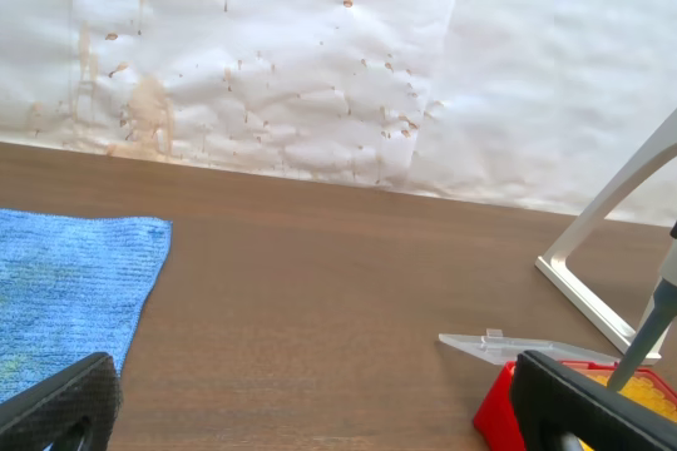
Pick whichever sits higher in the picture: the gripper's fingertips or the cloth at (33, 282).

The cloth at (33, 282)

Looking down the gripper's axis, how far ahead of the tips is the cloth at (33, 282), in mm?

194 mm

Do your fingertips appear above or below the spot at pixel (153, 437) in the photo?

Above

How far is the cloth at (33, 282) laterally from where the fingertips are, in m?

Left 0.239 m

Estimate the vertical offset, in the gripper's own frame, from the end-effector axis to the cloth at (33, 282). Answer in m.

Down 0.117 m

